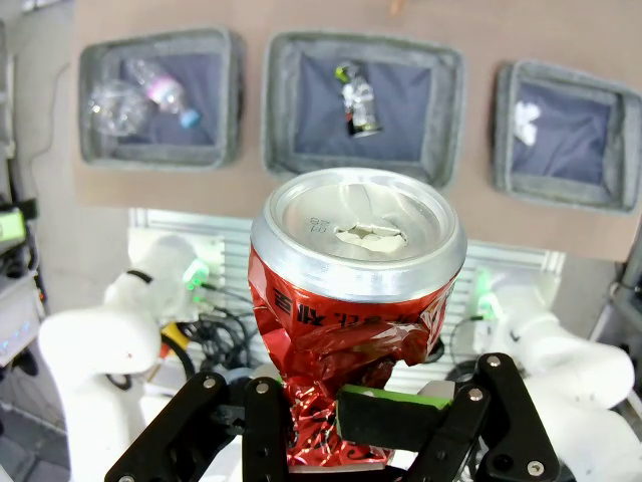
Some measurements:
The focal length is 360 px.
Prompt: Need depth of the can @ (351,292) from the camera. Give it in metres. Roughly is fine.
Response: 0.10 m

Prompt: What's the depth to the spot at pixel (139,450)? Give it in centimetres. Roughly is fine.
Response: 8 cm

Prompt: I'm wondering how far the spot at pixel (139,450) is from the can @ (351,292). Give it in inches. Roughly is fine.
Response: 3 in

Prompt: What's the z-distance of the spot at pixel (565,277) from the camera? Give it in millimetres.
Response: 1557 mm

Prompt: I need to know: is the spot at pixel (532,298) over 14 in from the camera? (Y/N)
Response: Y

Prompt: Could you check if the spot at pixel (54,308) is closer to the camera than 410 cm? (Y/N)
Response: Y

